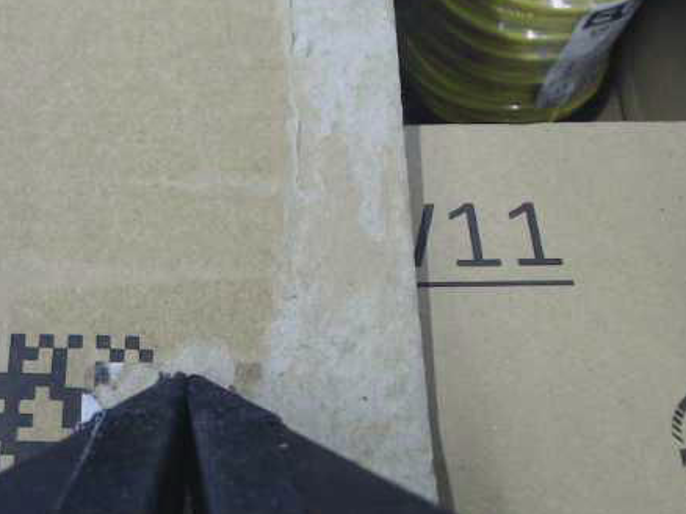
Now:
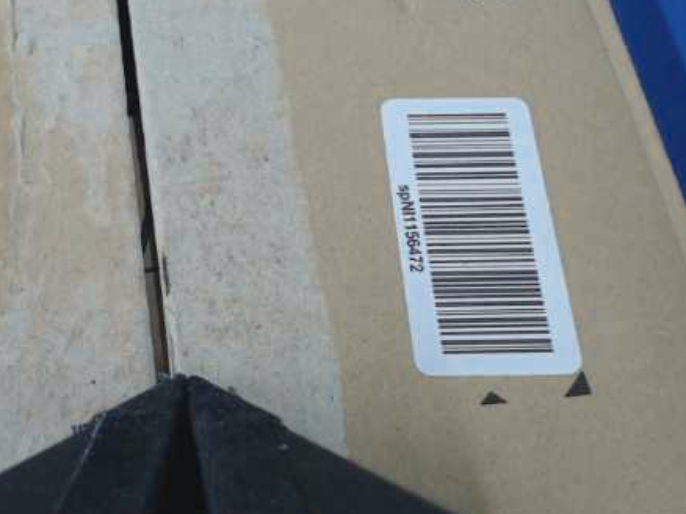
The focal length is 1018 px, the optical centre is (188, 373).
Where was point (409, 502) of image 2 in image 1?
on the gripper
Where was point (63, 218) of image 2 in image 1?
[337, 228]
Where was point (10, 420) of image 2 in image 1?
hidden
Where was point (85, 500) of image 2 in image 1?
on the gripper
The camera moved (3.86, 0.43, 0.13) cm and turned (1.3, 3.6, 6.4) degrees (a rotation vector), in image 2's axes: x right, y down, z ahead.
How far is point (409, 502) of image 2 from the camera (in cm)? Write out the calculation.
Same point in image 1: it moves with the camera, so can't triangulate
Depth ≈ 10.5 cm
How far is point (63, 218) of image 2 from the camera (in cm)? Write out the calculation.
Same point in image 1: (337, 228)
Lens distortion: small
Without the rotation = (337, 228) rotated by (-1.3, -3.6, -6.4) degrees = (256, 240)
Parallax in x = 256 - 63 = 193 px
Pixels from centre = 256 - 188 = 68 px
Depth = (focal length * move right - pixels from centre * move ahead) / parallax = (1018 * 3.86 - 68 * 0.13) / 193 = (3929.48 - 8.84) / 193 = 3920.64 / 193 = 20.3 cm
